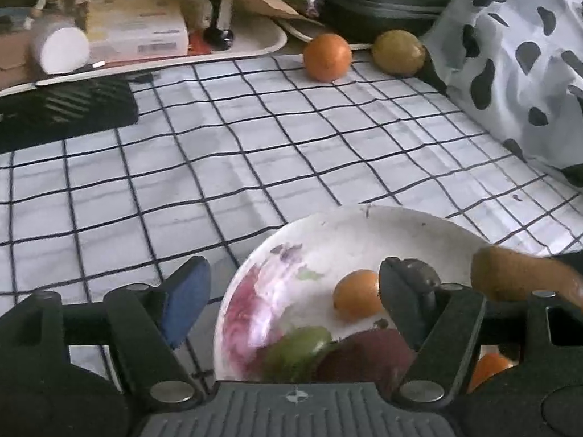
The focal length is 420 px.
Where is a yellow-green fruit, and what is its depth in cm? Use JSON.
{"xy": [398, 53], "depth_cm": 46.8}
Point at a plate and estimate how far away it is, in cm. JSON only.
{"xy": [281, 289], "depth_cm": 23.5}
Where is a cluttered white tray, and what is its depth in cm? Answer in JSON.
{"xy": [256, 35], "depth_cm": 49.5}
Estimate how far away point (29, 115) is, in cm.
31.0
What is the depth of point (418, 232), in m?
0.27
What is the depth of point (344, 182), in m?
0.34
